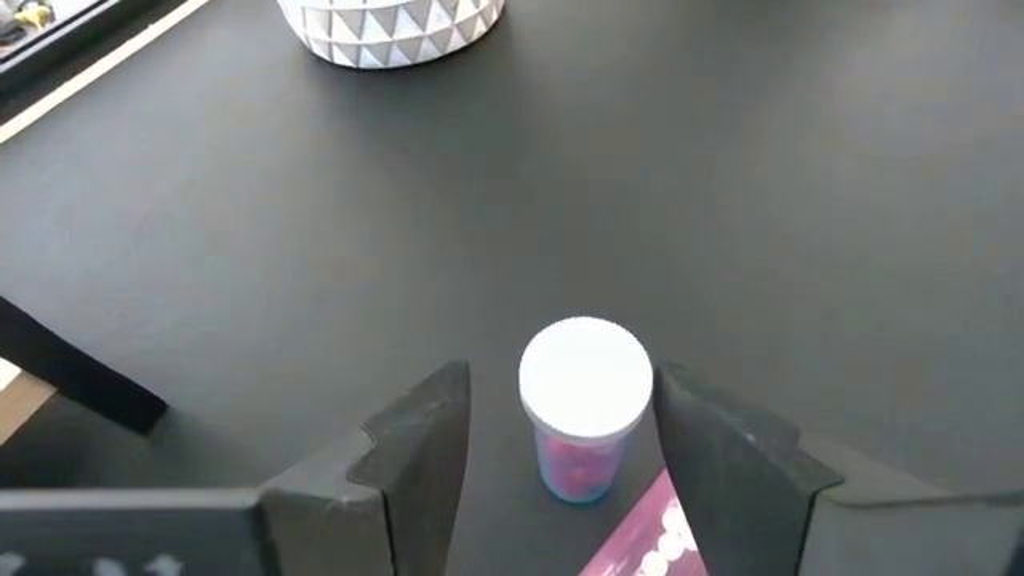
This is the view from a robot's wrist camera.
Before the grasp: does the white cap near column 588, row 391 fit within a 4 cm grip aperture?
Yep.
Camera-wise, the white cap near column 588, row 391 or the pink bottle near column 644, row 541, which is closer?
white cap
